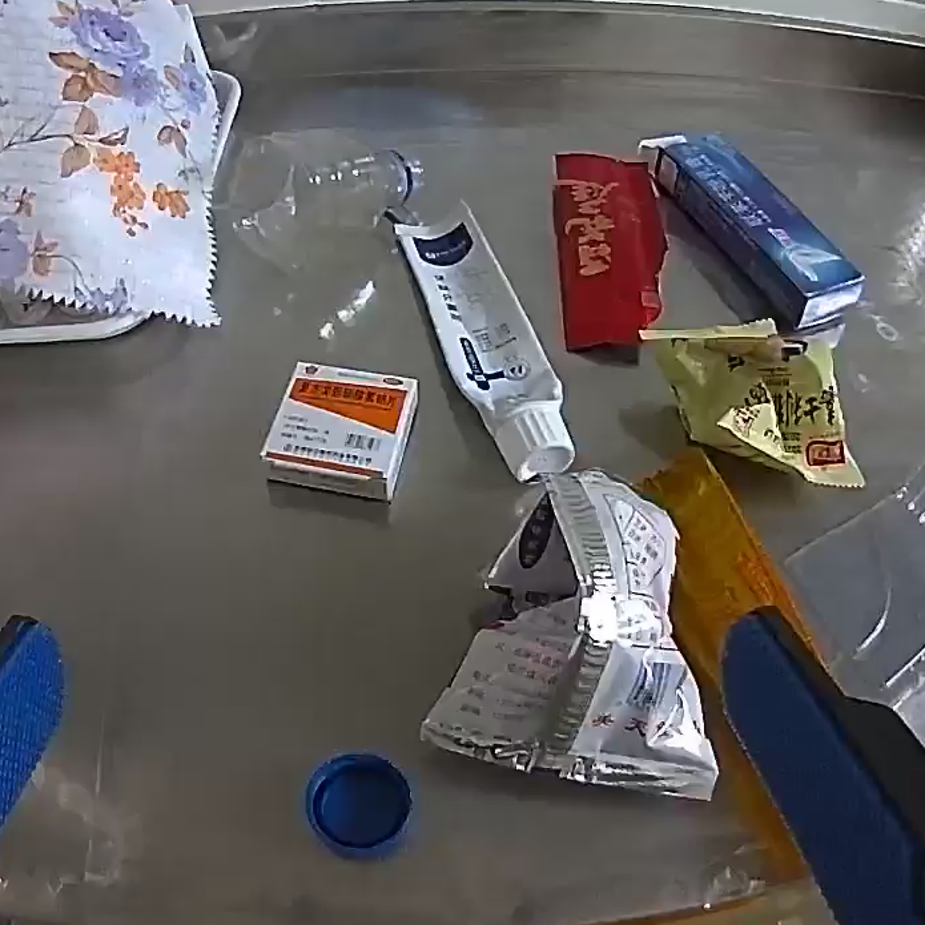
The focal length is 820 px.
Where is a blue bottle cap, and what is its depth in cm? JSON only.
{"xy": [356, 803], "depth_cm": 22.1}
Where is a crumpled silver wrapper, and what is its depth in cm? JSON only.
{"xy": [579, 647], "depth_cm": 20.9}
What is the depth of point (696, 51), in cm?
52.8
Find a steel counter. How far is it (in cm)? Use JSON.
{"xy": [160, 580], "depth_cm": 28.2}
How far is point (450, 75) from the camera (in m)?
0.532
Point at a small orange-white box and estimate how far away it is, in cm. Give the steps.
Location: (342, 430)
Edges: (274, 416), (407, 443)
Size in pixels = √((407 − 274)² + (443 − 416)²) = 136 px
True size ≈ 5.2 cm
Distance = focal length × true size ÷ size in pixels = 820 × 5.2 ÷ 136 = 31.4 cm
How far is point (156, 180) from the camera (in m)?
0.374
